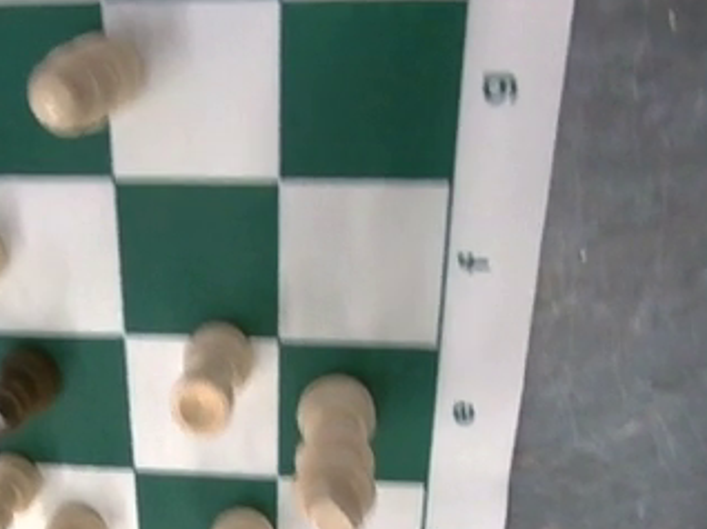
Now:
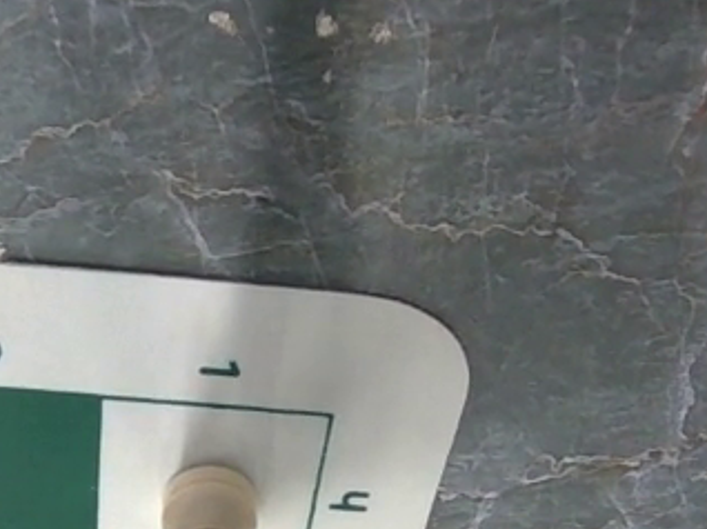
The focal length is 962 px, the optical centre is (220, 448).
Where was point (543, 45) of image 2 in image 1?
out of view
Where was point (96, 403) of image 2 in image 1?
out of view
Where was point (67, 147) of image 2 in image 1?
out of view
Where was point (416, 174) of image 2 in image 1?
out of view
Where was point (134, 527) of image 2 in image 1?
out of view
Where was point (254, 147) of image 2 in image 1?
out of view
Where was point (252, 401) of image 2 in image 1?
out of view
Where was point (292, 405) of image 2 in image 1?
out of view
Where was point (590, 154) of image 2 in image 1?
out of view
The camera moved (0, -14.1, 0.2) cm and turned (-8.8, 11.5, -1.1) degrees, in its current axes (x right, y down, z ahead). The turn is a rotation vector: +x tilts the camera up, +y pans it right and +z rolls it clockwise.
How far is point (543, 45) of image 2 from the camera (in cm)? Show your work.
In image 1: out of view, so can't triangulate
Depth ≈ 12.5 cm
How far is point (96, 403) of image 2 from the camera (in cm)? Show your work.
In image 1: out of view, so can't triangulate
Depth ≈ 15.4 cm
